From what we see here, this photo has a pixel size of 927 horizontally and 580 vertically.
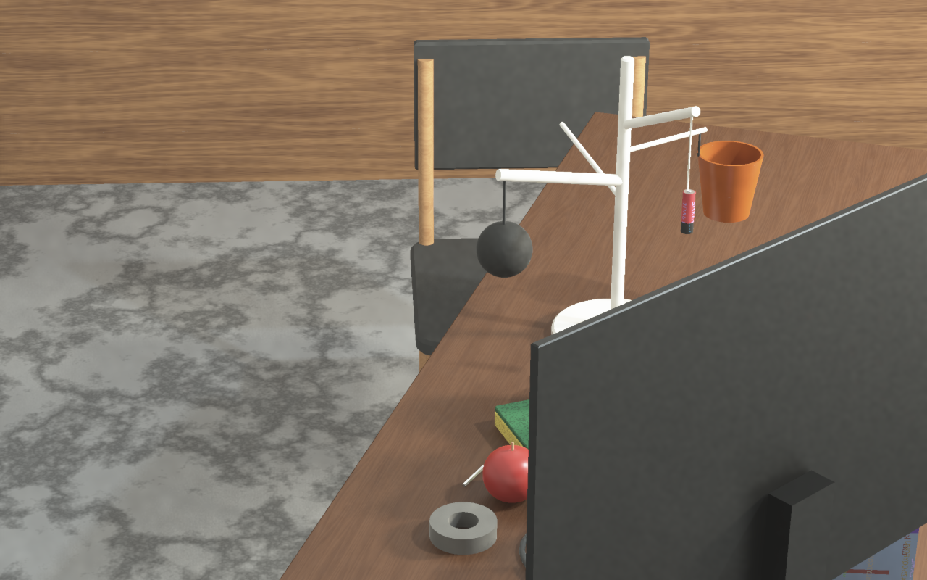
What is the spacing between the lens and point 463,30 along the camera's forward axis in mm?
4990

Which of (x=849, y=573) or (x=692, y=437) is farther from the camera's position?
(x=849, y=573)

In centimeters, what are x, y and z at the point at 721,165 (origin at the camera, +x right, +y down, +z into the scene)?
(31.0, -14.9, 241.9)

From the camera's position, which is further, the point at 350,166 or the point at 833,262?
the point at 350,166

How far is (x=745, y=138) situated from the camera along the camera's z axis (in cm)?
308.6

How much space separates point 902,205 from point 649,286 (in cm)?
98.7

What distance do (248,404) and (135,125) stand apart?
3.929 ft

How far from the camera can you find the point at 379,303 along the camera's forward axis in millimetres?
4537

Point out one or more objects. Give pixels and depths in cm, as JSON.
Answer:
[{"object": "battery", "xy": [687, 212], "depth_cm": 227.7}, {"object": "cup", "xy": [728, 179], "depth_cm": 242.7}]

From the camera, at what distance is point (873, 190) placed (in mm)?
2911

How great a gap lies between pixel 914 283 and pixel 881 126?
139.67 inches

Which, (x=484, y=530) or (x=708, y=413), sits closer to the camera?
(x=708, y=413)

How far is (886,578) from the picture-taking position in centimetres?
199.9

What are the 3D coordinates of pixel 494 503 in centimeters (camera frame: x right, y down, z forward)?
(3.3, 22.9, 216.3)

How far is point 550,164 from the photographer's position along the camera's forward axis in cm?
369.1

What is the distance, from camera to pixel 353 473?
221.7 centimetres

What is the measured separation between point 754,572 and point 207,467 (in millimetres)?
2339

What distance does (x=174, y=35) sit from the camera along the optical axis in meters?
4.96
